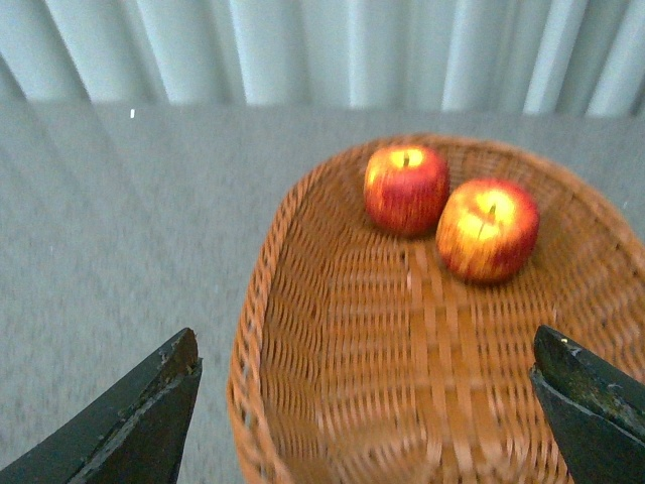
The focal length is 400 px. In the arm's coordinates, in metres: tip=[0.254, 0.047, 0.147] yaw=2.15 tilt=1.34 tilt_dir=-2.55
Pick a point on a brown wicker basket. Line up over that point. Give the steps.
Brown wicker basket: at (379, 368)
Spot straight below the gripper: below the picture
Gap right in the picture ≈ 0.020 m
Gap up in the picture ≈ 0.076 m
Picture right, in the arm's axes = (cos(yaw), sin(yaw)) = (cos(2.15), sin(2.15)) = (-0.547, 0.837)
Picture up, in the arm's axes = (-sin(yaw), cos(yaw)) = (-0.837, -0.547)
Move = gap right × picture right + gap up × picture up = 0.020 × (-0.547, 0.837) + 0.076 × (-0.837, -0.547) = (-0.075, -0.025) m
Goal = tip + move = (0.254, 0.047) + (-0.075, -0.025) = (0.179, 0.022) m
Length of the move = √((-0.075)² + (-0.025)²) = 0.079 m
Lined up before the move (within 0.02 m)? 0.079 ≥ 0.02, so no
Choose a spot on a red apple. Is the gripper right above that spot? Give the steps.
Red apple: at (406, 189)
Spot straight below the gripper: below the picture
Gap right in the picture ≈ 0.048 m
Gap up in the picture ≈ 0.183 m
Picture right, in the arm's axes = (cos(yaw), sin(yaw)) = (cos(2.15), sin(2.15)) = (-0.547, 0.837)
Picture up, in the arm's axes = (-sin(yaw), cos(yaw)) = (-0.837, -0.547)
Move = gap right × picture right + gap up × picture up = 0.048 × (-0.547, 0.837) + 0.183 × (-0.837, -0.547) = (-0.179, -0.060) m
Goal = tip + move = (0.254, 0.047) + (-0.179, -0.060) = (0.075, -0.013) m
Length of the move = √((-0.179)² + (-0.060)²) = 0.189 m
Lined up (within 0.02 m)? 0.189 ≥ 0.02, so no
